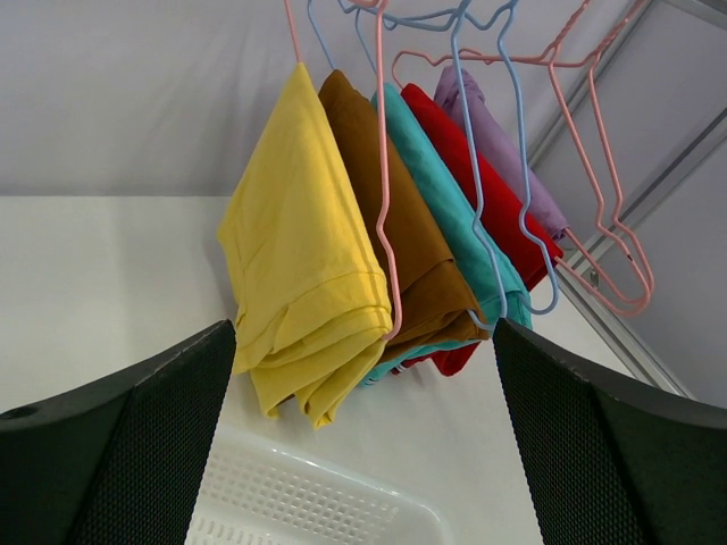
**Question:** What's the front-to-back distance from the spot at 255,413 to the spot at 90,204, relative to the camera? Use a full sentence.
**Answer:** The spot at 90,204 is more remote from the camera than the spot at 255,413 by 11.4 centimetres.

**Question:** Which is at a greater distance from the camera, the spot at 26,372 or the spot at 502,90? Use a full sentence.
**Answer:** Of the spot at 26,372 and the spot at 502,90, the more distant from the viewpoint is the spot at 502,90.

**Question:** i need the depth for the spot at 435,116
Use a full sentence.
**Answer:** From the viewpoint of this photo, the spot at 435,116 is 50.4 centimetres away.

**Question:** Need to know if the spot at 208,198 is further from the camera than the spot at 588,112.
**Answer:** Nope

